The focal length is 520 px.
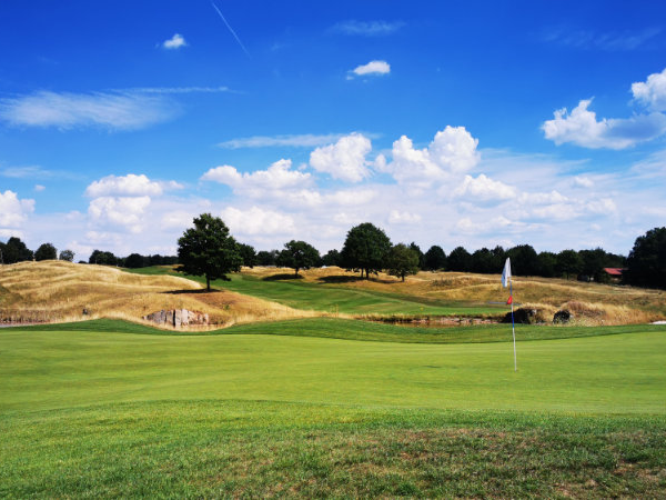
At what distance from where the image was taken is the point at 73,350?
68.3 ft

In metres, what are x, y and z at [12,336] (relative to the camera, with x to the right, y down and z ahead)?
(-15.62, 4.21, 24.70)

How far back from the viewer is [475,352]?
2077 centimetres

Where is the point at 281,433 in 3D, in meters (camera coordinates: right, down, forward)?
(-0.80, 2.85, 7.97)

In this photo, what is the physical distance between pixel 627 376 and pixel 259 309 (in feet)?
136

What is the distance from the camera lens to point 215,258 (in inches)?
2088

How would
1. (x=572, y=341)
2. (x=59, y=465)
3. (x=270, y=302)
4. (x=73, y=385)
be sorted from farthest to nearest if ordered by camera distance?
(x=270, y=302)
(x=572, y=341)
(x=73, y=385)
(x=59, y=465)

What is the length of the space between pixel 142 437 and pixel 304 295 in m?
67.1

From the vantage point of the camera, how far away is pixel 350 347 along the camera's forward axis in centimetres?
2464

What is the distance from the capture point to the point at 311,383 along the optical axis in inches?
531

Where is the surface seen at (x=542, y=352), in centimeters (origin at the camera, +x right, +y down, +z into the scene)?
(775, 382, 1938)

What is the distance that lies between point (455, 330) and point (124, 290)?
37.1 metres

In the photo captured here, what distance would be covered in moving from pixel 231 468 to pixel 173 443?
5.98 ft

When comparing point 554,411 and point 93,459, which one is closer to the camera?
point 93,459

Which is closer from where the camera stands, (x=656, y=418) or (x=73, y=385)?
(x=656, y=418)

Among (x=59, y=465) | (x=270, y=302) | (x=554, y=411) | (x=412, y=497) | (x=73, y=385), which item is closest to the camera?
(x=412, y=497)

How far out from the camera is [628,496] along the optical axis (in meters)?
5.03

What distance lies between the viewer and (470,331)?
34352 mm

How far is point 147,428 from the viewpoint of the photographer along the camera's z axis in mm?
9012

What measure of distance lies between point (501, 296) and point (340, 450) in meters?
71.7

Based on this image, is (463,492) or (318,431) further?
(318,431)

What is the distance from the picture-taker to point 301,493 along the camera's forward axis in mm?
5534

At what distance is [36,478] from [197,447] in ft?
6.79
